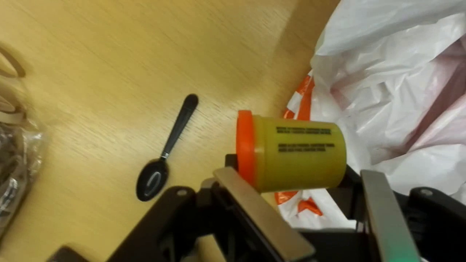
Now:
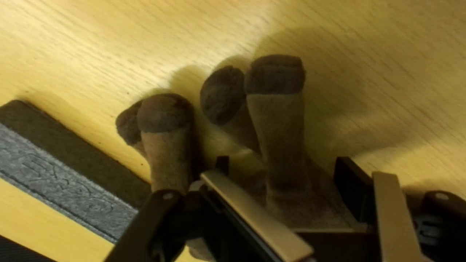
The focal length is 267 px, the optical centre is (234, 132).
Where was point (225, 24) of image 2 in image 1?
hidden
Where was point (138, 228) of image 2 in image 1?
on the gripper
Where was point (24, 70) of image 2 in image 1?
[73, 234]
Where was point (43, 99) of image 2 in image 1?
[77, 247]
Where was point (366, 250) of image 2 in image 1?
on the gripper
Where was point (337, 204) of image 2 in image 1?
moved
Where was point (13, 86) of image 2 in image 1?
[63, 241]
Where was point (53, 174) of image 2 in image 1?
out of view
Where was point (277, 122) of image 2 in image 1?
out of view
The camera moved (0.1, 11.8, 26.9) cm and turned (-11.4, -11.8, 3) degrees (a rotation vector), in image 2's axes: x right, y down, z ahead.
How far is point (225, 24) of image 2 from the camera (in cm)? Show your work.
Same point in image 1: hidden, so can't triangulate
Estimated depth ~ 14.8 cm
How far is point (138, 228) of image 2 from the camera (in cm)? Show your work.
Same point in image 1: it moves with the camera, so can't triangulate
Estimated depth ~ 8.8 cm
